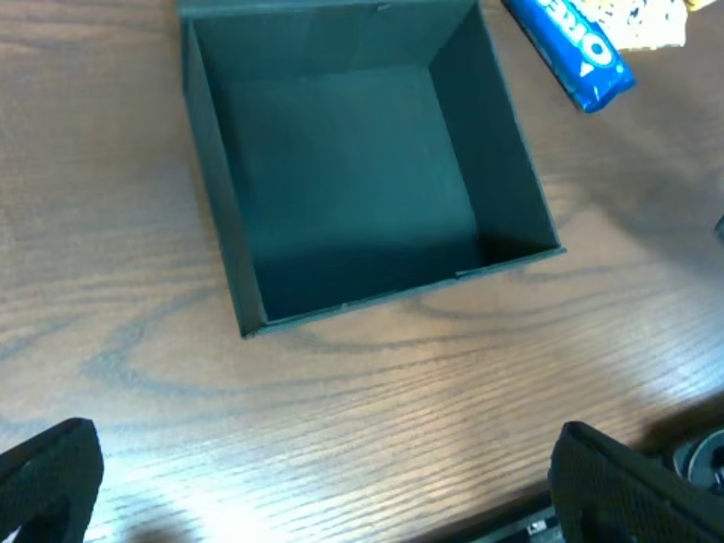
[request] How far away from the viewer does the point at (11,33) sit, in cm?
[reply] Estimated at 30.3 cm.
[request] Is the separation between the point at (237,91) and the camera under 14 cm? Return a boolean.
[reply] False
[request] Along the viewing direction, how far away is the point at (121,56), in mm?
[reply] Close to 325 mm.
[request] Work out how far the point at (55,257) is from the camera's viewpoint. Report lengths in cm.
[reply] I'd say 28.9 cm.
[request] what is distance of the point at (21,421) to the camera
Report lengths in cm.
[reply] 26.9 cm or so.
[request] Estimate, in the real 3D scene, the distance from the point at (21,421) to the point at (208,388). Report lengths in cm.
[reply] Roughly 10.8 cm.
